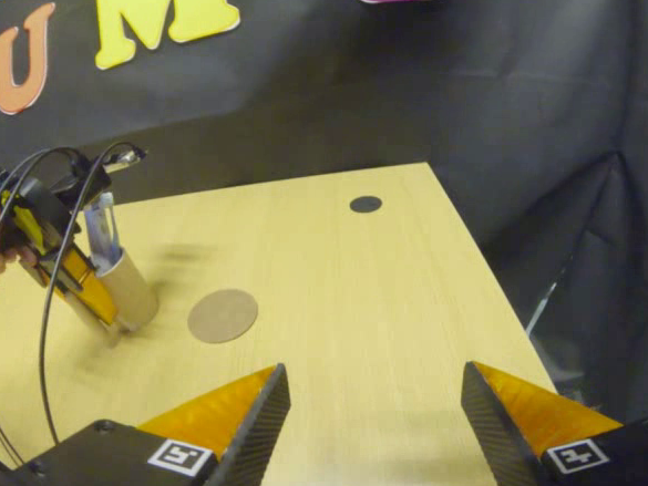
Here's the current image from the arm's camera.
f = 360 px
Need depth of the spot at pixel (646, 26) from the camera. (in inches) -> Roughly 11.7 inches from the viewpoint.
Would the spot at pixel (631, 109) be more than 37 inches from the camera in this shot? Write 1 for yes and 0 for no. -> 0
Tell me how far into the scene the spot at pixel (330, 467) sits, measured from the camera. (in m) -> That's 0.253 meters.
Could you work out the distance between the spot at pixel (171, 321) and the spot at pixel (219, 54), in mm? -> Somewhere around 536 millimeters.
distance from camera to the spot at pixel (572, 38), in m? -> About 0.412 meters from the camera.
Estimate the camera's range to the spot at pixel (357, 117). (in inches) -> The depth is 25.0 inches.
